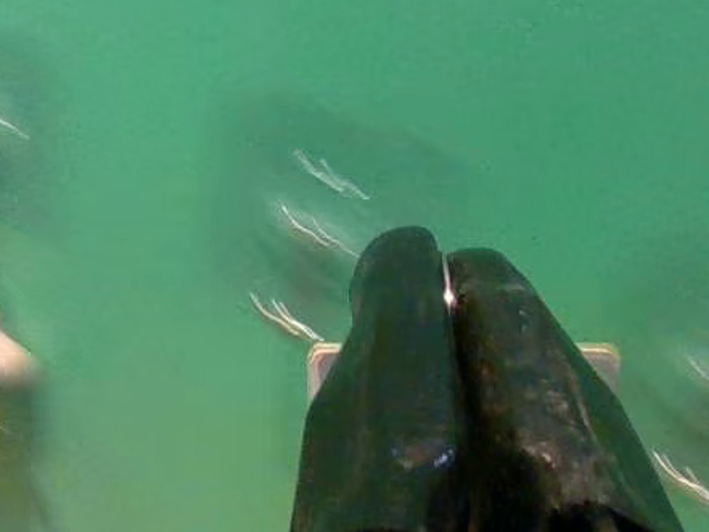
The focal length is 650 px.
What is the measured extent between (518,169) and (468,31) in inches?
0.98

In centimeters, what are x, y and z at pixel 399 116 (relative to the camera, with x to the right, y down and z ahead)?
(0.8, -2.7, 11.8)

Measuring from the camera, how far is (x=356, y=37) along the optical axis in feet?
0.38

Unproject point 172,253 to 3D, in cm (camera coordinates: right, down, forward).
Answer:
(-4.3, -0.3, 15.7)

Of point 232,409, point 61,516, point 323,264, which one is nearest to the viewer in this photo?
point 323,264

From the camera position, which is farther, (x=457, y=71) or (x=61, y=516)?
(x=61, y=516)

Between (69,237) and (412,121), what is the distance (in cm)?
10.0

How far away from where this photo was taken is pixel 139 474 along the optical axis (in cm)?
19.9

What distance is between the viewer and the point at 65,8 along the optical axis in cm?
14.1

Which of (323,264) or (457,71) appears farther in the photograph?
(323,264)

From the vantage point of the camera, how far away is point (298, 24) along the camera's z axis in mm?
120

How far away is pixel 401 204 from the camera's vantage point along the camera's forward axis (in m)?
0.12

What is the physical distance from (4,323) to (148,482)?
0.206ft

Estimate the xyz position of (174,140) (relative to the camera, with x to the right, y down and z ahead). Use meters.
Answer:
(-0.039, -0.027, 0.143)

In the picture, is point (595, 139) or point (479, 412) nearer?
point (479, 412)

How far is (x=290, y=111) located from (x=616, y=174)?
0.06m

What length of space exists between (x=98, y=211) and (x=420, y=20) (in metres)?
0.09

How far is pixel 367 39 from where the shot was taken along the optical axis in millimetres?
116

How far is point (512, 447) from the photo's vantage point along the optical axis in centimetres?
6.0

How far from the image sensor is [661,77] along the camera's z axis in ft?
0.32

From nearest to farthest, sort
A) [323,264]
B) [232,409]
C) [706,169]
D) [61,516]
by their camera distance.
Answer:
[706,169], [323,264], [232,409], [61,516]

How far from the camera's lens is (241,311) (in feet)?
0.50

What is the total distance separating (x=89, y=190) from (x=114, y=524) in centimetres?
11.6
